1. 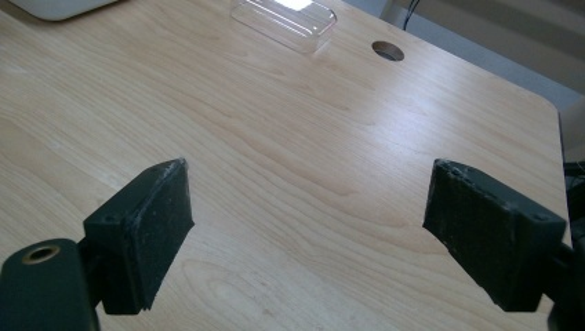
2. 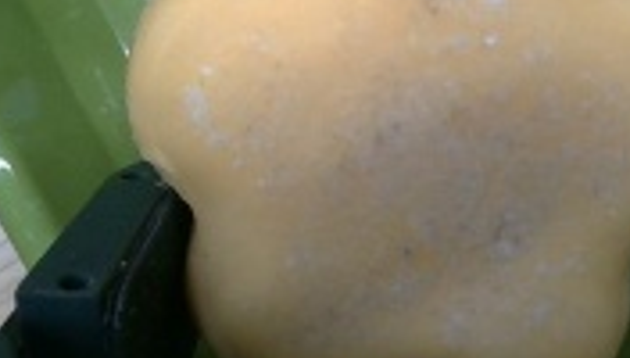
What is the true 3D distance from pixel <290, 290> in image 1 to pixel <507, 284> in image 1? around 15.1 cm
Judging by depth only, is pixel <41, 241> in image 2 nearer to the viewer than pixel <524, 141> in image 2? nope
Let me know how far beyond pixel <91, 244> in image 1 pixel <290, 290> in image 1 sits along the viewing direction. around 13.7 cm
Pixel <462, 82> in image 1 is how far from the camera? around 42.1 cm
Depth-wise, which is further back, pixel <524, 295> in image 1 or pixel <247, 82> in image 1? pixel <247, 82> in image 1
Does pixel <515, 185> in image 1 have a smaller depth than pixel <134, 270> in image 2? nope
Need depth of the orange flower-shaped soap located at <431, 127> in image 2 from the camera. around 7.1 cm
